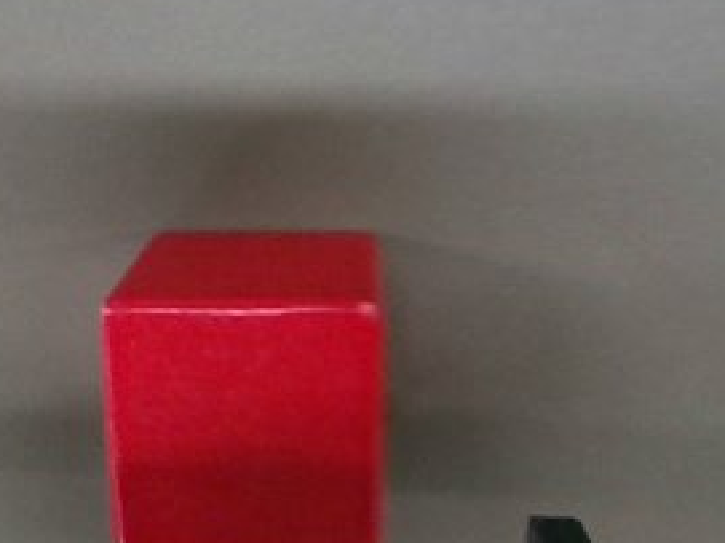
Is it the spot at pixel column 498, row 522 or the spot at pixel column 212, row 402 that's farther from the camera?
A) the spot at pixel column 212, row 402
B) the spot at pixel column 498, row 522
B
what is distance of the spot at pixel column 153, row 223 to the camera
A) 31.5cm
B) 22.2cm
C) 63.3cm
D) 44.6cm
B
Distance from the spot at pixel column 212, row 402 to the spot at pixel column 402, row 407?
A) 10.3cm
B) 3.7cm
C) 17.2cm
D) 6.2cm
D
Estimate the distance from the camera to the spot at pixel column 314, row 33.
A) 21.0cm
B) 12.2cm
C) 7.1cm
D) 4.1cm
A
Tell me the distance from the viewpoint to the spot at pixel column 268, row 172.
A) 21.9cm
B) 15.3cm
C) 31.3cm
A
